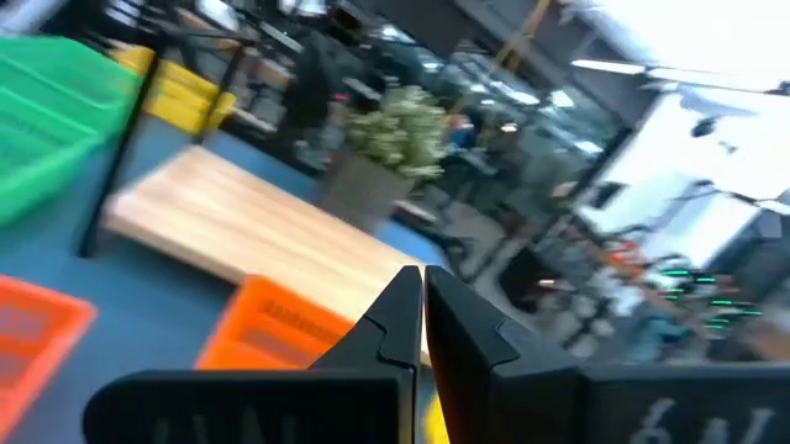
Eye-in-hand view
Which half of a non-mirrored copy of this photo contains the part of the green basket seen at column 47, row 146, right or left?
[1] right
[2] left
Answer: [2] left
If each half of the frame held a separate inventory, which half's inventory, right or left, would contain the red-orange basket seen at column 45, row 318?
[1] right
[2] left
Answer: [2] left
